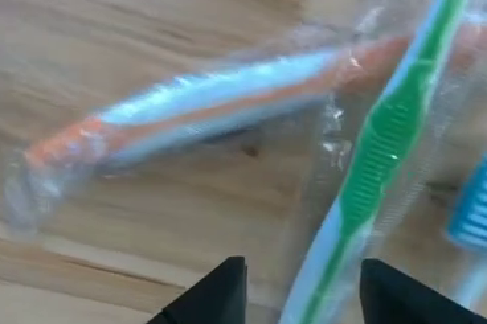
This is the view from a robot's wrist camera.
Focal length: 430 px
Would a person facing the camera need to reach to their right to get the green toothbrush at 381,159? no
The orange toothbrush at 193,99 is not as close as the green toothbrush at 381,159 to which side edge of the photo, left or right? right
